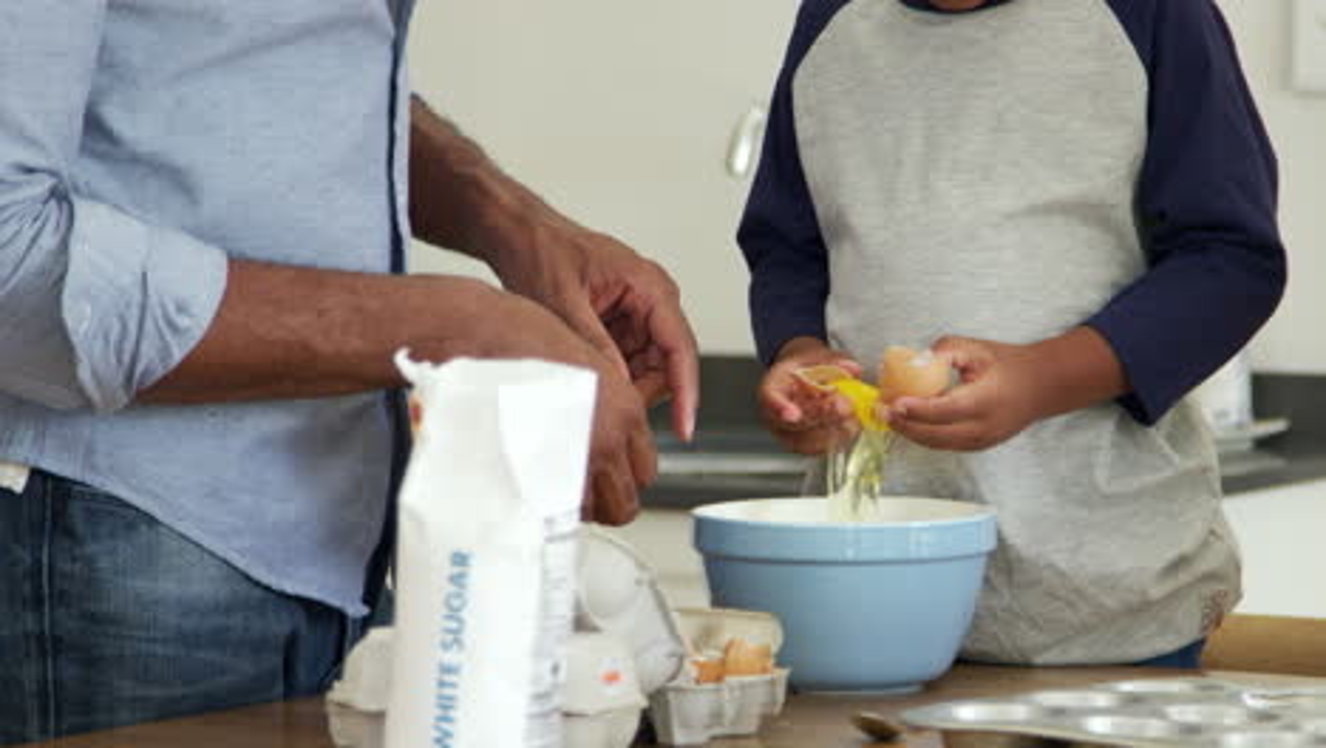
Question: Measure the bowl rim for me, longest side. I need it in m. Reply in plain English.
Answer: 0.21 m end to end.

Question: The blue ceramic bowl less wide than 0.3 m? Write 1 for yes and 0 for no.
Answer: 1

